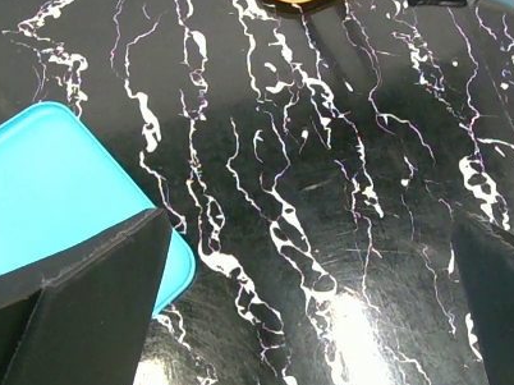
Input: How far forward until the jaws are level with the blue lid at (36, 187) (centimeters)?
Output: 14.1 cm ahead.
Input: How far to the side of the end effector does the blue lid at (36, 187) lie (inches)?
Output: 8.2 in to the left.
